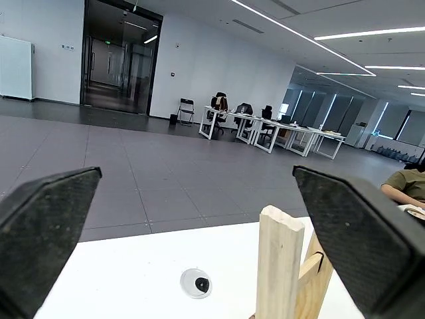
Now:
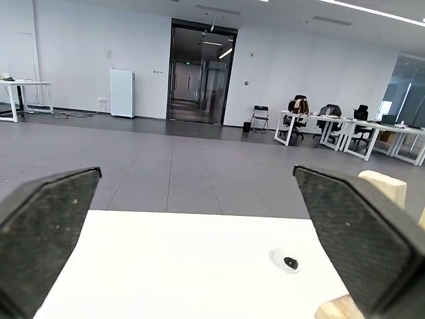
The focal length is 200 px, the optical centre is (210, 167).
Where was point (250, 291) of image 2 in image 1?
out of view
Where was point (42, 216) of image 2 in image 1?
on the gripper
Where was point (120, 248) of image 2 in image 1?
out of view
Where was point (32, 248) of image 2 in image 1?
on the gripper
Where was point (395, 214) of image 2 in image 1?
on the gripper
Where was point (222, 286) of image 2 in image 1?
out of view
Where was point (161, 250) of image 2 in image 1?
hidden
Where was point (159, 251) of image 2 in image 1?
hidden
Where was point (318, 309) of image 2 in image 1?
out of view
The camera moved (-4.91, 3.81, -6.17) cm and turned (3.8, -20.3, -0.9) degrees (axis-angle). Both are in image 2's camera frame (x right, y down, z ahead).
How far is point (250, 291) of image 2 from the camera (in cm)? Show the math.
In image 1: out of view, so can't triangulate
Estimated depth ≈ 33.3 cm
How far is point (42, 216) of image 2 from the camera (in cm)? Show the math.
In image 1: it moves with the camera, so can't triangulate
Estimated depth ≈ 6.2 cm
